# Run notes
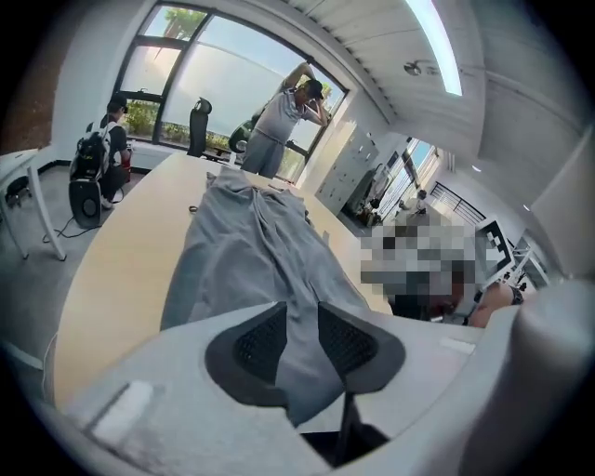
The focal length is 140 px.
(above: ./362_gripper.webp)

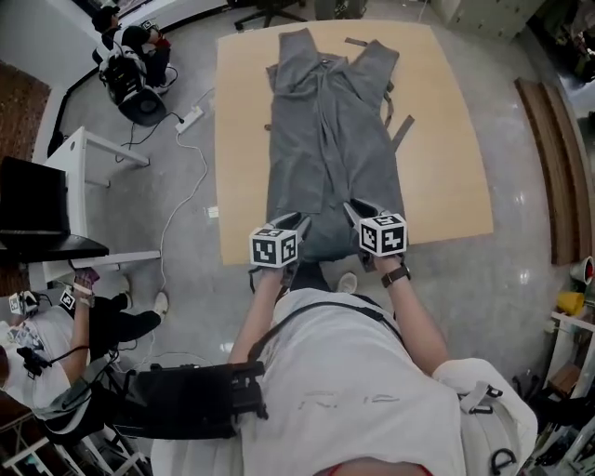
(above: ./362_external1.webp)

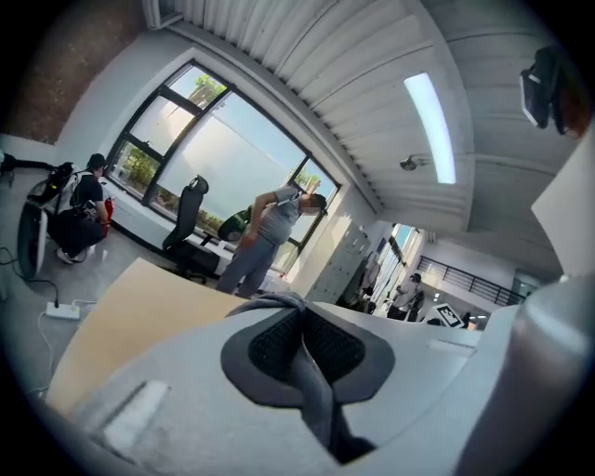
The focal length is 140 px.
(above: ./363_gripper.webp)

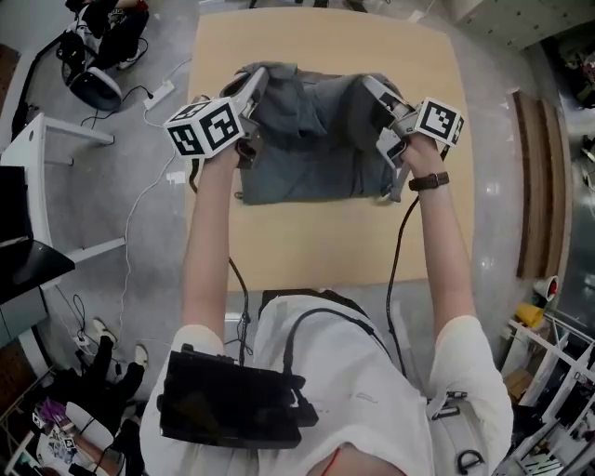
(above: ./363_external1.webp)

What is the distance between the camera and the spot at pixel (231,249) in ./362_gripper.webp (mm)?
264mm.
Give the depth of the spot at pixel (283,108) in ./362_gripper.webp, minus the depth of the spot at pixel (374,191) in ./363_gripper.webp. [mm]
-1604mm.
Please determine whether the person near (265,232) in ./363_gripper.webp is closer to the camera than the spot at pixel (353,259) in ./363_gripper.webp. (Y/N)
Y.
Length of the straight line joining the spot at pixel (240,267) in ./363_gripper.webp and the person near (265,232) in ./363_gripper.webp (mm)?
366mm.
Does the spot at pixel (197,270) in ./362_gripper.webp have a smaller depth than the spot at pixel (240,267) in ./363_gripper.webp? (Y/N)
Y.
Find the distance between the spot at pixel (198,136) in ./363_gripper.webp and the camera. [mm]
1419mm.
